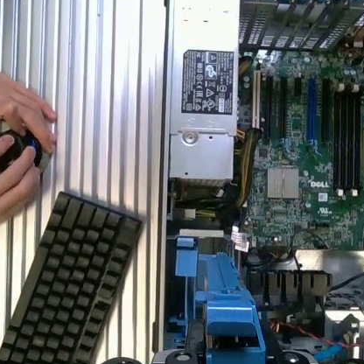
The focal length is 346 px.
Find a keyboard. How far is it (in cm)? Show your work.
Location: (63, 298)
Edges: (20, 295), (102, 328)
Span in pixels = sqrt((102 - 20)**2 + (328 - 295)**2) = 88 px
Physical span ~ 11.8 cm
Distance = focal length * physical span / span in pixels = 346 * 11.8 / 88 = 46.4 cm
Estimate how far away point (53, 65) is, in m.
0.503
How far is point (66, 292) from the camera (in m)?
0.461
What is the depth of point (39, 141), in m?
0.475
